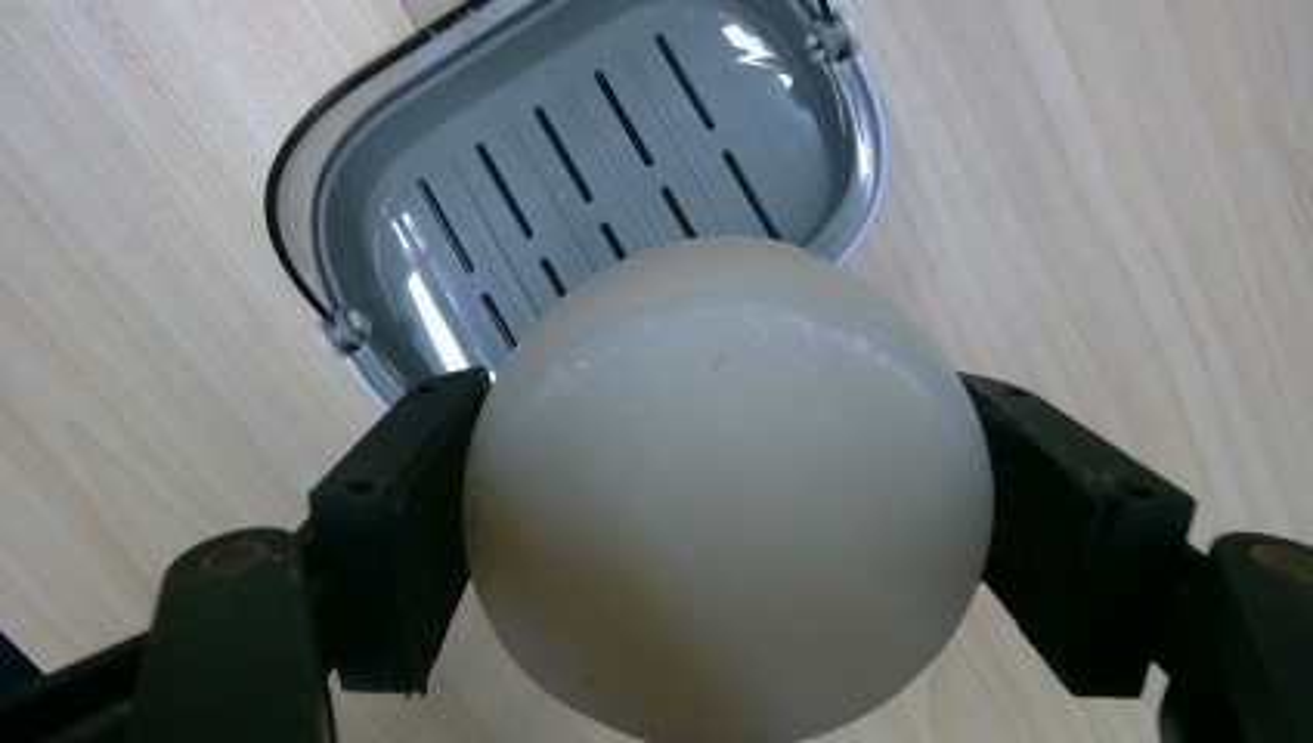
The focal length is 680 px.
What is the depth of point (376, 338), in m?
0.156
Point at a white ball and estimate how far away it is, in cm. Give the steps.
Location: (732, 490)
Endpoints: (466, 489), (989, 489)
Size in pixels = 989 - 466 = 523 px
Physical size ≈ 6.1 cm
Distance from the camera = focal length * physical size / size in pixels = 680 * 6.1 / 523 = 7.9 cm
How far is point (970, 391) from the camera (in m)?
0.092
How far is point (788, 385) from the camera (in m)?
0.071
